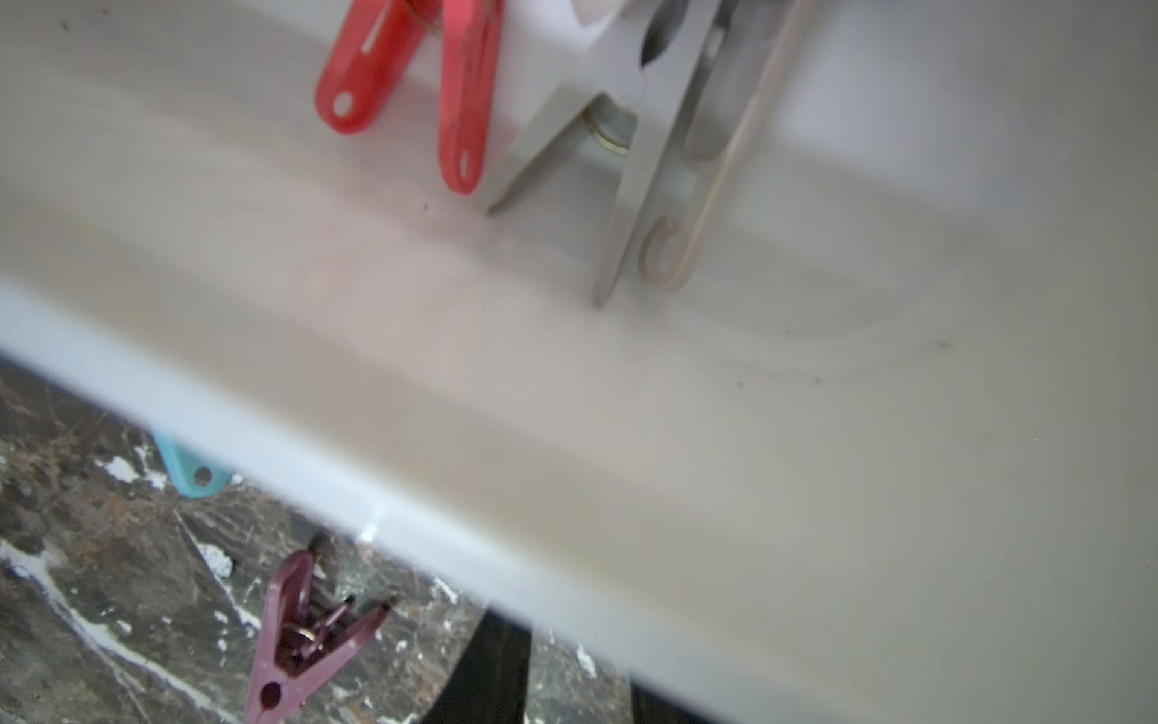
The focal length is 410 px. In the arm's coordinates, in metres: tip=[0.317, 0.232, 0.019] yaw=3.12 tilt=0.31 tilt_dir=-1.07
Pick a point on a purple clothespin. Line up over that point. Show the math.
Purple clothespin: pixel (300, 632)
Spot straight below the gripper: (583, 570)
Error right in the picture ≈ -0.080 m
Error up in the picture ≈ -0.026 m
Picture right, in the arm's axes = (cos(yaw), sin(yaw)) = (cos(3.12), sin(3.12)) = (-1.000, 0.022)
Picture up, in the arm's axes = (-sin(yaw), cos(yaw)) = (-0.022, -1.000)
Move = error right · picture right + error up · picture up = -0.080 · (-1.000, 0.022) + (-0.026) · (-0.022, -1.000) = (0.081, 0.024) m
Goal = tip + move = (0.317, 0.232) + (0.081, 0.024) = (0.398, 0.256) m
Distance to move = √(0.081² + 0.024²) = 0.084 m
Already lined up (within 0.02 m)? 0.084 ≥ 0.02, so no
